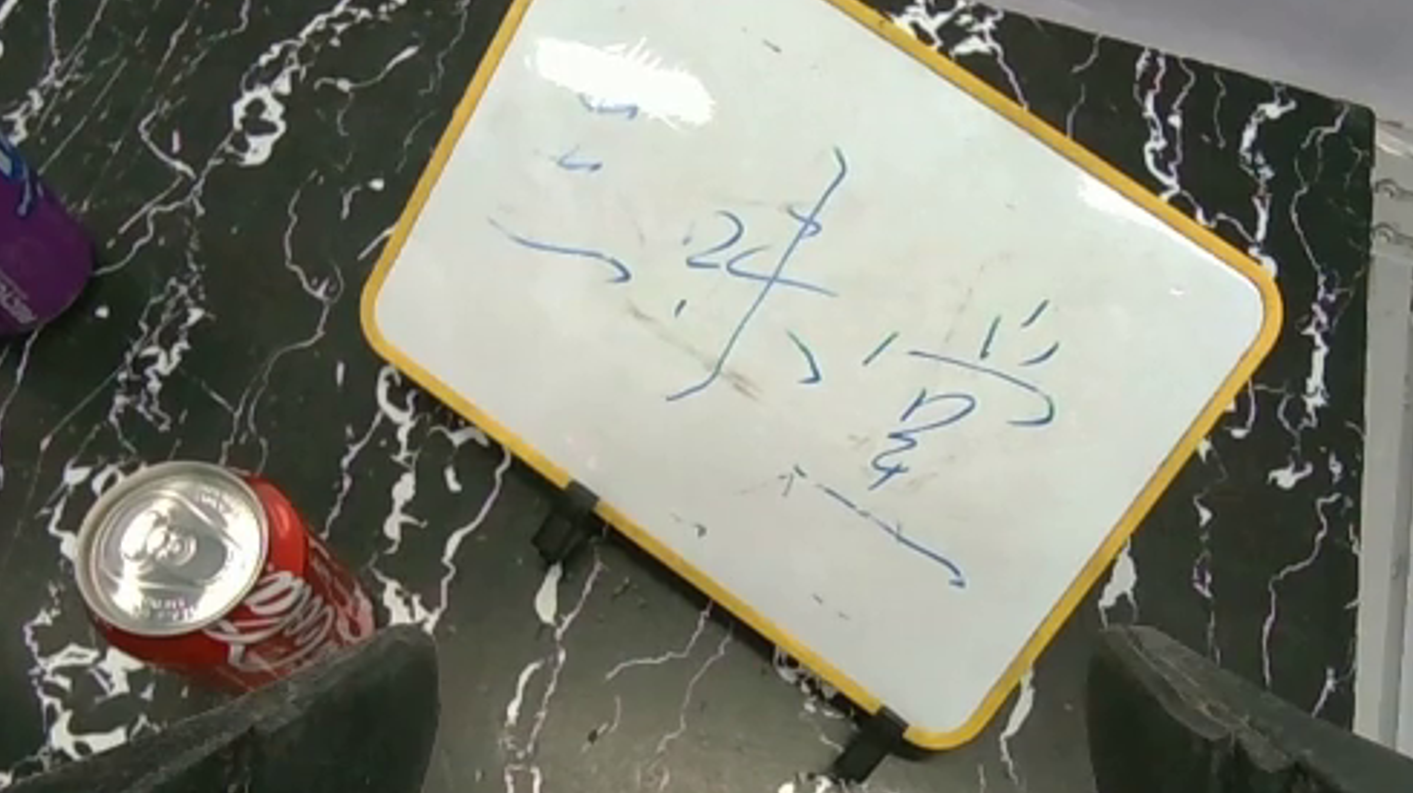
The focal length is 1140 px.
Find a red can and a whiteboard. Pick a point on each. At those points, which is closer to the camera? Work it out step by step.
Red can: at (209, 578), depth ≈ 33.1 cm
Whiteboard: at (857, 341), depth ≈ 41.5 cm
Compare the depths: 33.1 < 41.5
Closer to the camera: red can
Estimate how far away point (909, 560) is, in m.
0.423
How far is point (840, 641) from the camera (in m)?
0.433
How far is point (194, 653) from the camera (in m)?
0.333
